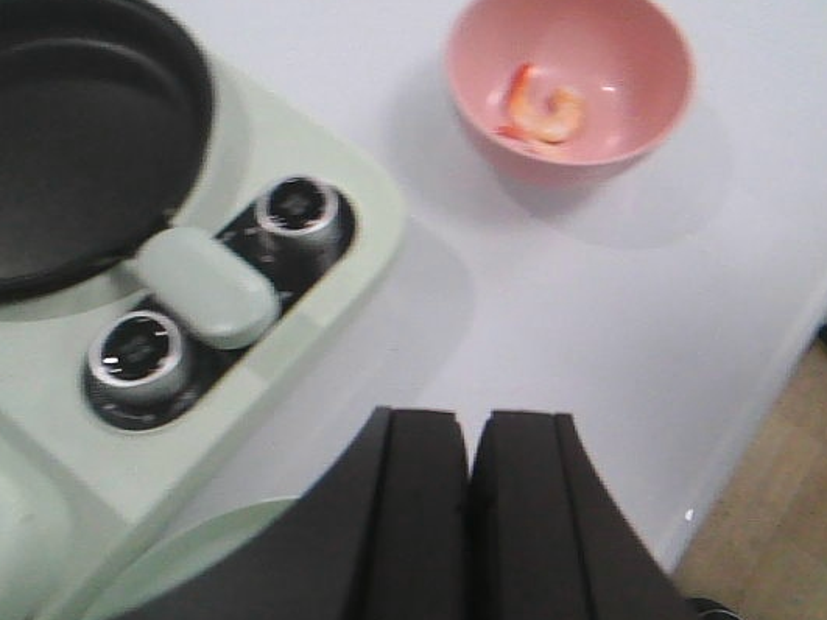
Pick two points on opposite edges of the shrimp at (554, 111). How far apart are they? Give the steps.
Real size ≈ 4.6 cm
Opposite edges: (508, 97), (583, 120)
Size in the image = √((583 - 508)² + (120 - 97)²) = 78 px
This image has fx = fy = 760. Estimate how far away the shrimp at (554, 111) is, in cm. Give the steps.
Depth = focal length × real size / size in the image = 760 × 4.6 / 78 = 44.8 cm
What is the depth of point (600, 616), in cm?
7.2
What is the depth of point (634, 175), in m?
0.451
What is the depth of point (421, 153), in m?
0.445
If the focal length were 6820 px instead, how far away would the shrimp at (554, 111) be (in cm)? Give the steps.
Depth = focal length × real size / size in the image = 6820 × 4.6 / 78 = 402.2 cm
